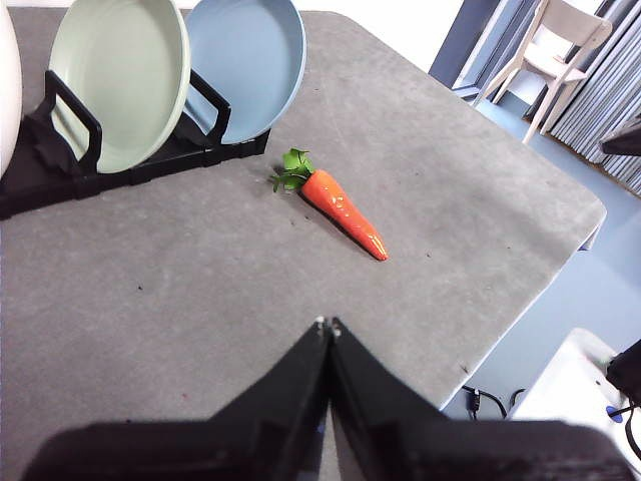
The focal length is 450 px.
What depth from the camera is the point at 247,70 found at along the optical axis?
0.563m

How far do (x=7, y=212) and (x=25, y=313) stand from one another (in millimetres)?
109

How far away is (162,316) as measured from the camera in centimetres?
39.9

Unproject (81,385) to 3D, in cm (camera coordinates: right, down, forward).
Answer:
(-18.3, 10.7, 34.0)

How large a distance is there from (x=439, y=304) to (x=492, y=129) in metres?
0.567

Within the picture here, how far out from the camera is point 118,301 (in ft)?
1.298

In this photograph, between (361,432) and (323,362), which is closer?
(361,432)

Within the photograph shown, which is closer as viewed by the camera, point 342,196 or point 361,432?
point 361,432

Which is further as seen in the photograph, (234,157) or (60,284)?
(234,157)

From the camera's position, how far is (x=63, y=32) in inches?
19.15

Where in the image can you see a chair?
(556, 51)

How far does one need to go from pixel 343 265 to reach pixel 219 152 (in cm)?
20.9

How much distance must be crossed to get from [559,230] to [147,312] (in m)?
0.649

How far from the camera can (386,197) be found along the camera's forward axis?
2.140ft

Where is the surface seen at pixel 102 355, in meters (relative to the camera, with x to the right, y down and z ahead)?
(-0.177, 0.090, 0.360)

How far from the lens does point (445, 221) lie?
659 mm

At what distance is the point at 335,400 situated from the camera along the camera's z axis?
10.9 centimetres

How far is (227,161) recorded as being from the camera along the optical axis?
58.5 centimetres
